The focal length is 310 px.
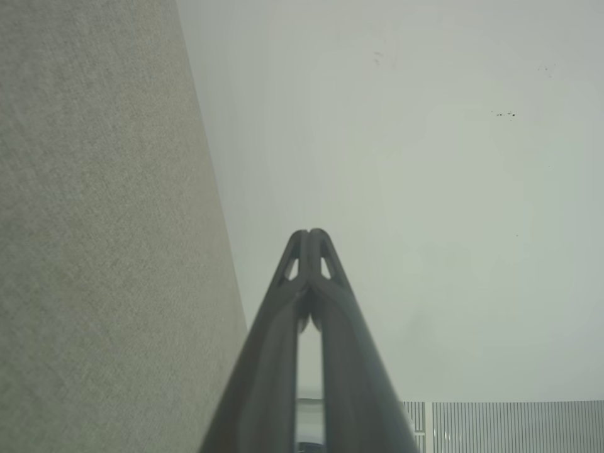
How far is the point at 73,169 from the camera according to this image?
17.0cm

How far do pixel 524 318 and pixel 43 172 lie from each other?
113.4cm

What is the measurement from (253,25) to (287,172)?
27.4cm

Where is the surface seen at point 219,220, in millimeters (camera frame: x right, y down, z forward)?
(-103, -8, 390)

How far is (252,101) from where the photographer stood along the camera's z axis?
22.45 inches

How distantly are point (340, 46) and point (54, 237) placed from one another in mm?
504

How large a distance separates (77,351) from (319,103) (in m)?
0.52

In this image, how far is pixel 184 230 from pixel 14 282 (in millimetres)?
157

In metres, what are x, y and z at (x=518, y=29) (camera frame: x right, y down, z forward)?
(0.359, -0.328, 0.466)

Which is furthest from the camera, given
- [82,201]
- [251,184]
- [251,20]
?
[251,184]

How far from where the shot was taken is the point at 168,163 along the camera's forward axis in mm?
267

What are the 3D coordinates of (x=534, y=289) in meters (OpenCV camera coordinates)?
(0.652, 0.177, 0.816)

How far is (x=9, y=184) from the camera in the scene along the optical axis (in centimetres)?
13.6

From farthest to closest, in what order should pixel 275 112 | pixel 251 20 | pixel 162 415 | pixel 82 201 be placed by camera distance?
pixel 275 112
pixel 251 20
pixel 162 415
pixel 82 201

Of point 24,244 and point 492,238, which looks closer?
point 24,244

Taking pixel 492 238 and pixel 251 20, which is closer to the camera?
pixel 251 20

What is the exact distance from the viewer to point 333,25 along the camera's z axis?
1.599 feet

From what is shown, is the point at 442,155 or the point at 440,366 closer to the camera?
the point at 442,155

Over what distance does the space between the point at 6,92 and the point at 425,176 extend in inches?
25.37

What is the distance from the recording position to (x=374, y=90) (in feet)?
1.78

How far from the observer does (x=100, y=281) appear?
19.2cm

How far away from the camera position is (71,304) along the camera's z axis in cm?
17.2

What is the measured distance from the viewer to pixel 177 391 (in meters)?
0.29
